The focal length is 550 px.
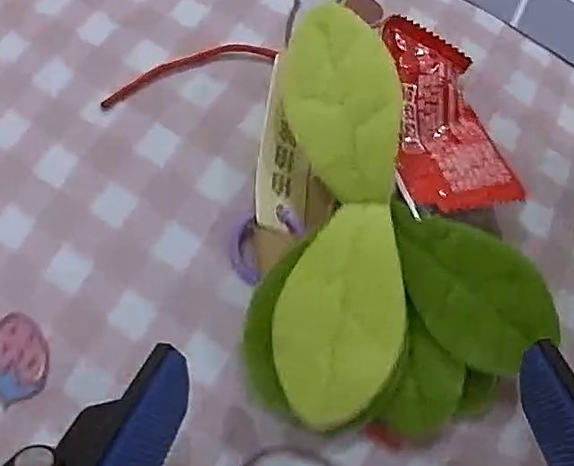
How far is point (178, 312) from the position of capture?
15.8cm

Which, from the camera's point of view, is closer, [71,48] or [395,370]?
[395,370]

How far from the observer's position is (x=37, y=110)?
0.171 metres

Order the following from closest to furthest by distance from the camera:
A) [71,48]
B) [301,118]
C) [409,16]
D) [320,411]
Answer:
[320,411]
[301,118]
[71,48]
[409,16]

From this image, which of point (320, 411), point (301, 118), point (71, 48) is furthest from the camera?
point (71, 48)

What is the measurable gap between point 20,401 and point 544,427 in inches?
5.45

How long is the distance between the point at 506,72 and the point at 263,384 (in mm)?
149

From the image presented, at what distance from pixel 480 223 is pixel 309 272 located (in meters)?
0.069

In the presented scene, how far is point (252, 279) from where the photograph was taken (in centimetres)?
16.3

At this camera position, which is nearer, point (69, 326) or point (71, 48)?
point (69, 326)

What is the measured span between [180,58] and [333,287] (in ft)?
0.325

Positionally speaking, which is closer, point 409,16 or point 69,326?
point 69,326

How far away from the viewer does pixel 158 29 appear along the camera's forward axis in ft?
0.611

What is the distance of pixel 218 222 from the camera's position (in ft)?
0.549

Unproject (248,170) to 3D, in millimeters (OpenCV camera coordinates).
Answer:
(-12, -20, 174)

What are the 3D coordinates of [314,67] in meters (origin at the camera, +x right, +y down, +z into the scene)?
(0.007, -0.048, 0.155)

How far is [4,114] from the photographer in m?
0.169

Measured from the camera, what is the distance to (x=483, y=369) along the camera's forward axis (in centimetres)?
13.8

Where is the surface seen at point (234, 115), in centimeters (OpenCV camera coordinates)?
(-1.8, -3.9, 17.9)

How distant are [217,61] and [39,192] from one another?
0.075 meters

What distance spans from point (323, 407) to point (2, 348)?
9.6 centimetres

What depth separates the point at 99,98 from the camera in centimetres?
17.5

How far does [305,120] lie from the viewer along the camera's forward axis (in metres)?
0.154
